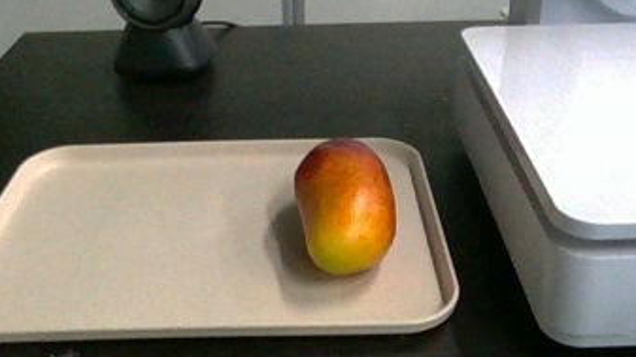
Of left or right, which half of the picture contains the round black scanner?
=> left
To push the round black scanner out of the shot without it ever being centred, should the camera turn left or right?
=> right
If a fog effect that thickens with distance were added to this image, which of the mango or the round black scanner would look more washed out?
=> the round black scanner
